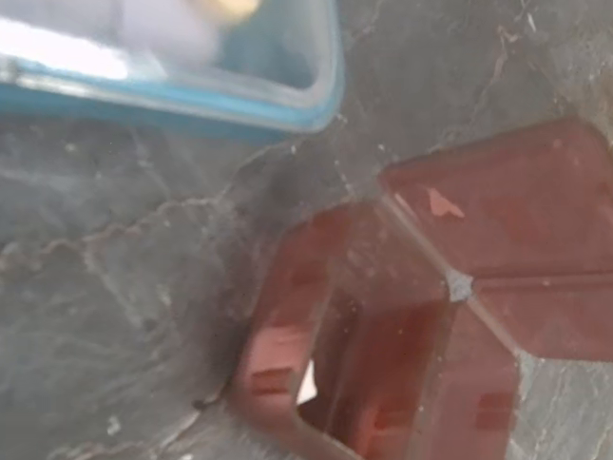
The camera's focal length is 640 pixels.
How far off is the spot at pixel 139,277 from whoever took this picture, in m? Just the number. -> 0.099
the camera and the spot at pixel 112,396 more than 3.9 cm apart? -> yes
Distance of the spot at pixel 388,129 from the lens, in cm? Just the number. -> 14.7
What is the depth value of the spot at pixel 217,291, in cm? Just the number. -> 10.8
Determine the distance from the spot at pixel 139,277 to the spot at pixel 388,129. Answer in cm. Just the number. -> 7.0
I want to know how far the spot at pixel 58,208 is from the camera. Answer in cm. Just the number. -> 9.3
